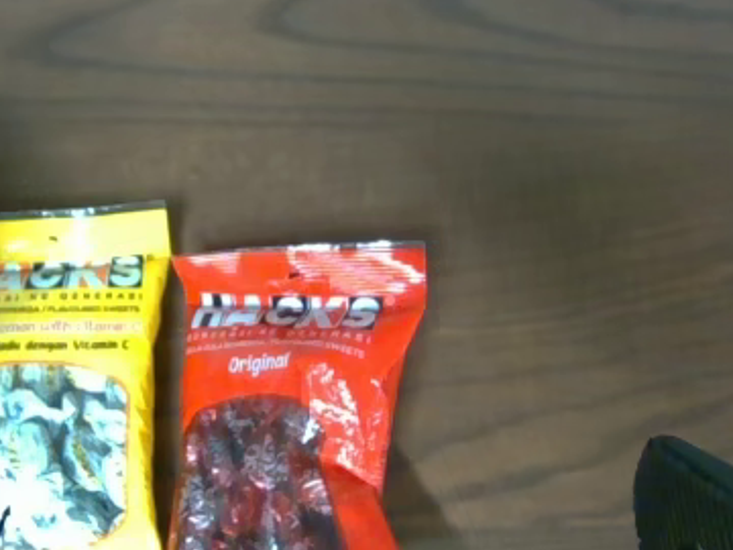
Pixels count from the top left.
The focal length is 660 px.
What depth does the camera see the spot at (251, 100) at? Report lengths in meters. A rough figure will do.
0.34 m.

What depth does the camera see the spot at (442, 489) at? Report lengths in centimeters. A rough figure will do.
30 cm.

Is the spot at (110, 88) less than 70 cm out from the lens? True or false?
True.

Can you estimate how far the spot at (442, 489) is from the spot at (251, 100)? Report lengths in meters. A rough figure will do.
0.21 m.

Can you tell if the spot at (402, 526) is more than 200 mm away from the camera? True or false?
True.

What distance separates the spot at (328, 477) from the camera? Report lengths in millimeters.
264 mm.

